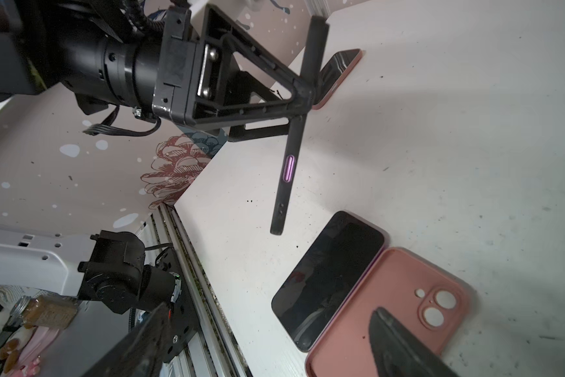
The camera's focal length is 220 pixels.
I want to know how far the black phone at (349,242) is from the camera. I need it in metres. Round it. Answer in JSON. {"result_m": 0.26}
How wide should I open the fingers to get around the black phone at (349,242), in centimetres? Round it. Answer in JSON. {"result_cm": 7}
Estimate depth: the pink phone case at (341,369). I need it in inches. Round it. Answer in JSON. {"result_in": 8}
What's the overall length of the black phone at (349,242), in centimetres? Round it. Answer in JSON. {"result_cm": 15}
